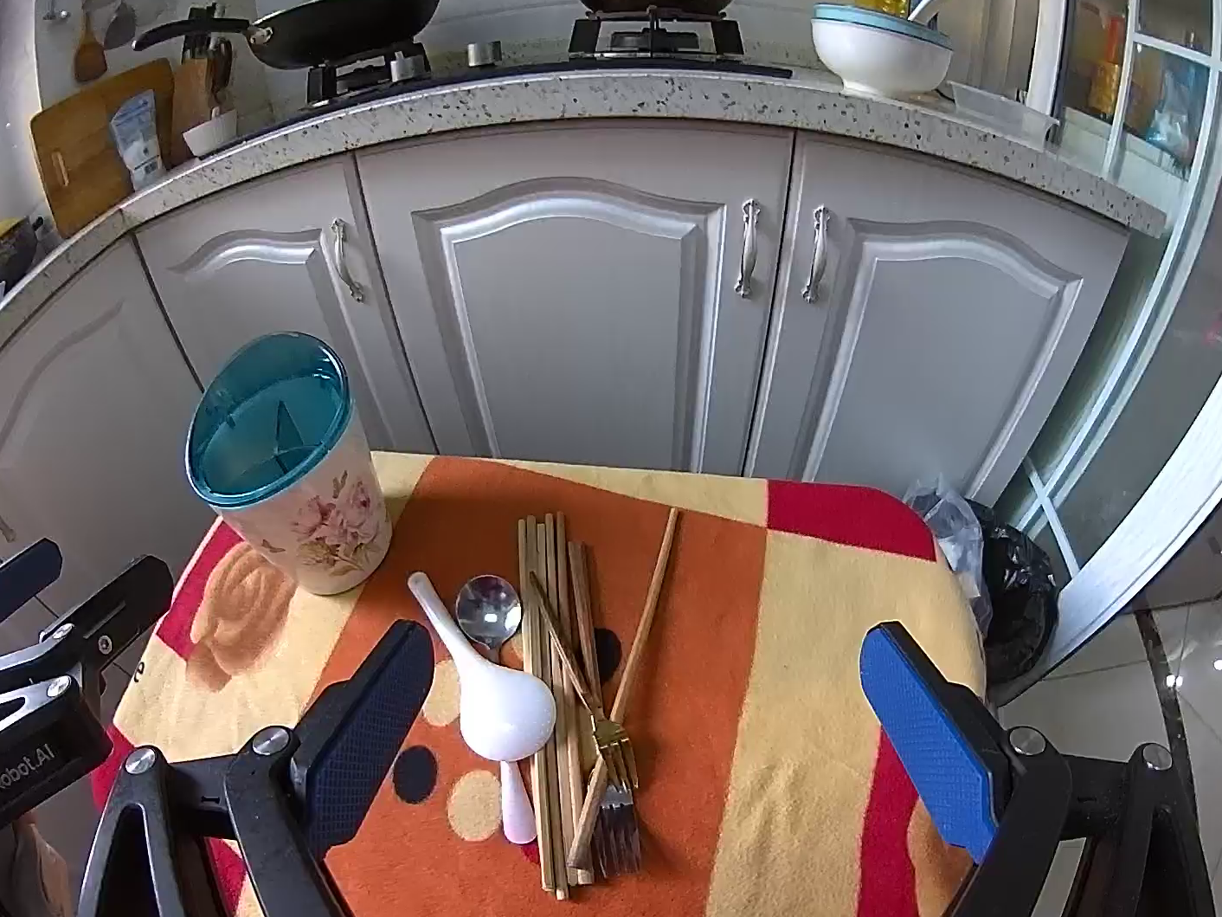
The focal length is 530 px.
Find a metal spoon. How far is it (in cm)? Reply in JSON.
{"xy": [486, 604], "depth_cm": 29.6}
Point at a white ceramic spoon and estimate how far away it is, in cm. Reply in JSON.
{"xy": [505, 706], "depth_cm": 25.6}
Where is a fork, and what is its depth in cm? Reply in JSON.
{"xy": [612, 741], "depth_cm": 25.2}
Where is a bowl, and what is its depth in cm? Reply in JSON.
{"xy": [881, 53], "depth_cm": 33.0}
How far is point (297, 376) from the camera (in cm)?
30.0
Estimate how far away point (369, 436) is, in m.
0.736
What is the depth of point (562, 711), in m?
0.269
